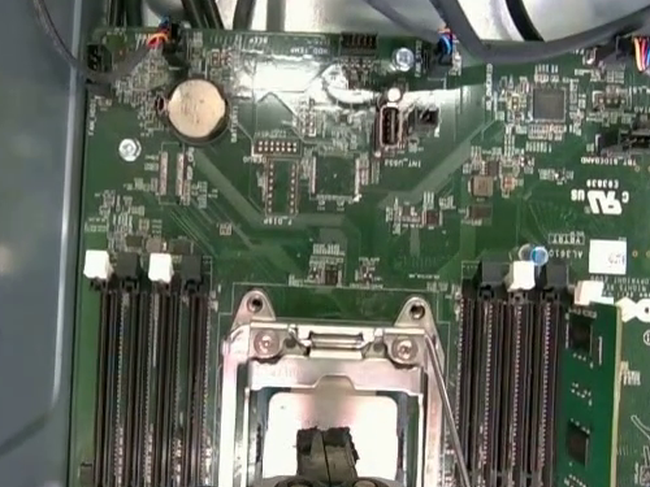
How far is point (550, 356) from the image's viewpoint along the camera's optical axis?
179 mm

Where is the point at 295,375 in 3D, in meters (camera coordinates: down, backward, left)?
(0.044, -0.172, 0.010)

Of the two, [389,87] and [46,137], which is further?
[389,87]

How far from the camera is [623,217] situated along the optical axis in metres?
0.186

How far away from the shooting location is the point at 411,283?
18.2 cm

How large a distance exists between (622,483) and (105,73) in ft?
0.735

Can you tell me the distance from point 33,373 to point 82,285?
0.034 meters

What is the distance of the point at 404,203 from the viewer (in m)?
0.182

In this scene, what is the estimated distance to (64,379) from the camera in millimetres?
170

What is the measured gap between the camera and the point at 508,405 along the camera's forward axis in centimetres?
18.0

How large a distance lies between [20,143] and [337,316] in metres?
0.113

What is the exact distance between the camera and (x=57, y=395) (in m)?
0.167

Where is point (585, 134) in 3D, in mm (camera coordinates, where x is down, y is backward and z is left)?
(-38, -186, -91)

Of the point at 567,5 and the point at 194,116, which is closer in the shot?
the point at 194,116

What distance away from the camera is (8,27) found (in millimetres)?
131

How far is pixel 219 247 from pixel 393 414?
3.20 inches

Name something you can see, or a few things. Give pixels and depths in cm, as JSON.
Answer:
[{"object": "cpu", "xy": [378, 440], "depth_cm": 17.2}, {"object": "round coin battery", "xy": [196, 111], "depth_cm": 17.1}, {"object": "socket", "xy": [326, 349], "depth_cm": 17.3}]
